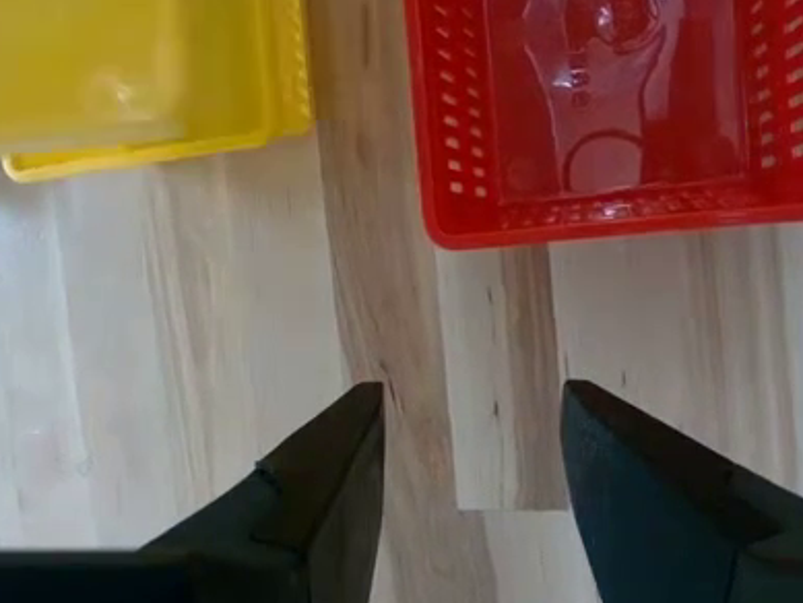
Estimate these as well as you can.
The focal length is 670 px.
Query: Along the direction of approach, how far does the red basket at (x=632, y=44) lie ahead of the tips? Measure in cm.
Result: 16.0 cm in the pointing direction.
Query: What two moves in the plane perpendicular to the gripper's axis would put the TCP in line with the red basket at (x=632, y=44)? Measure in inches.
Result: The gripper should go 2.6 in to the right and 2.4 in up.
